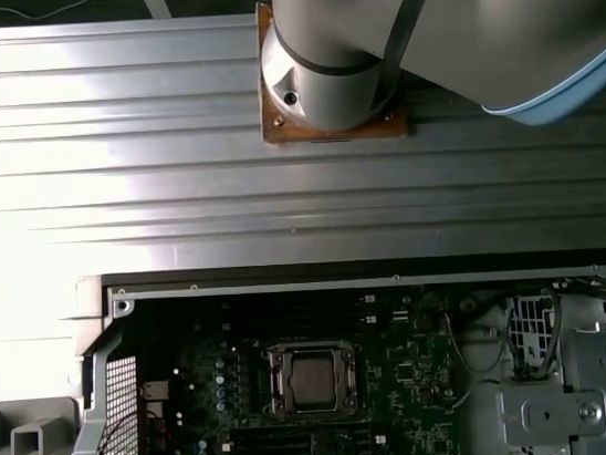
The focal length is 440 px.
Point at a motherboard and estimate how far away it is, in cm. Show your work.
Pixel: (278, 371)
Opposite edges: (170, 398), (456, 387)
Span in pixels = √((456 − 170)² + (398 − 387)²) = 286 px
Physical span ≈ 28.5 cm
Distance = focal length × physical span / span in pixels = 440 × 28.5 / 286 = 43.8 cm
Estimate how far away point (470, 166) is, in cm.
48.4
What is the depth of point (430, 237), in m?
0.478
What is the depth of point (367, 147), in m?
0.486
